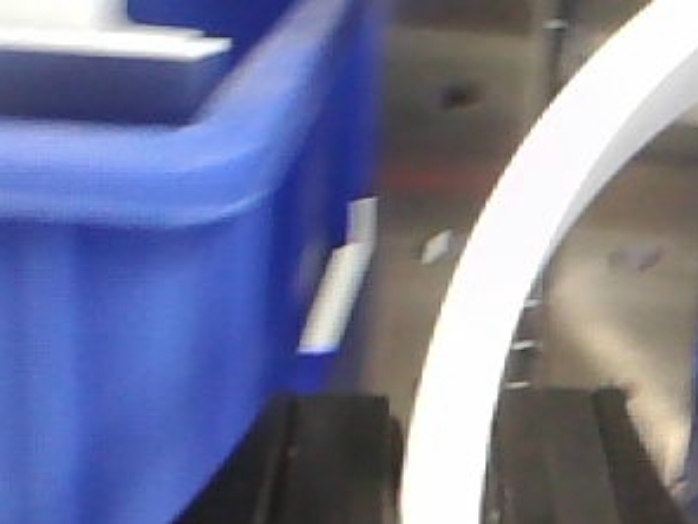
From where this photo was taken, how far away is pixel [486, 296]? I need it in mm. No need to be exact.
I'd say 107 mm.
From the camera, how far is pixel [477, 62]? I need it in mm. No need to be exact.
Around 313 mm.
closer to camera: pixel [486, 168] or the deep blue plastic bin at [1, 329]?
The deep blue plastic bin at [1, 329] is closer.
